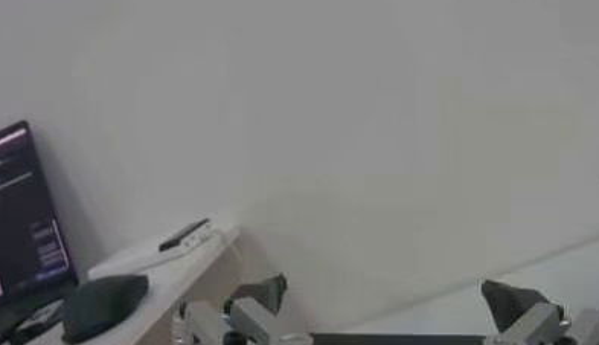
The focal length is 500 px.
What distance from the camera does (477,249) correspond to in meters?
0.67

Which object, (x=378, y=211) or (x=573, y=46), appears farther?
(x=378, y=211)

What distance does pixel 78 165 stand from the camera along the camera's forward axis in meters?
0.78

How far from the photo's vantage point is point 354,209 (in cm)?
69.3

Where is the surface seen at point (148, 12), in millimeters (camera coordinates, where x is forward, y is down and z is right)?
(698, -213, -199)

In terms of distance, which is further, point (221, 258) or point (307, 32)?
point (221, 258)

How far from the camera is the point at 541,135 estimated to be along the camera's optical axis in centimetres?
61.2

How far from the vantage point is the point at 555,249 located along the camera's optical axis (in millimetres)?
638

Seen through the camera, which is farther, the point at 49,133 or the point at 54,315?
the point at 49,133

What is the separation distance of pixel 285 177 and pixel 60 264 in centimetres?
35.4

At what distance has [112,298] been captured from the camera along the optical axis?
0.50 metres

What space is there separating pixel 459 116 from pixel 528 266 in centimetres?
22.2

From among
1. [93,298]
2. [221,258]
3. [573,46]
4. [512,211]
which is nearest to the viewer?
[93,298]

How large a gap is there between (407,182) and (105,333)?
15.49 inches

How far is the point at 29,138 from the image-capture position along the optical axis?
77.3cm

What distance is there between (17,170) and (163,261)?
29.2 cm

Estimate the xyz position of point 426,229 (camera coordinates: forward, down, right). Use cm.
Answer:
(67.6, 7.9, 17.5)

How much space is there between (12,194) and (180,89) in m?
0.30

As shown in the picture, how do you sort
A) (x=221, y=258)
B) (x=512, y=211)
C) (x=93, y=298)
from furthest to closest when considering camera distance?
(x=221, y=258)
(x=512, y=211)
(x=93, y=298)

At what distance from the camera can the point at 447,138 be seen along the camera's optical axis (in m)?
0.64

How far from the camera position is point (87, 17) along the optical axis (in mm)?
720

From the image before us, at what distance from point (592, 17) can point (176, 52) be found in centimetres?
53.9

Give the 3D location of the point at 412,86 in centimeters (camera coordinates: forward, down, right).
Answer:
(63.7, -11.2, 14.8)
